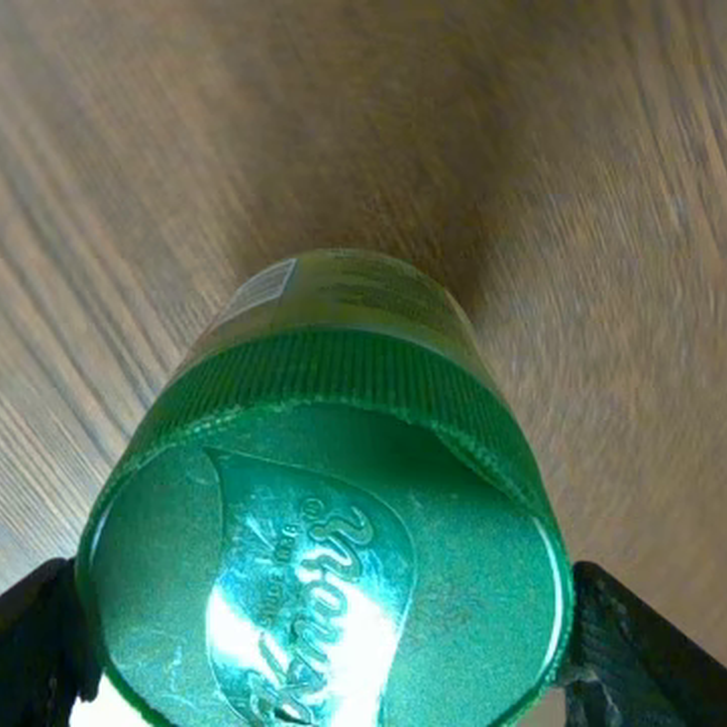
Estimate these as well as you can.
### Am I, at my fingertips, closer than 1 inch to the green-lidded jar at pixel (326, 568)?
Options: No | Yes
Yes

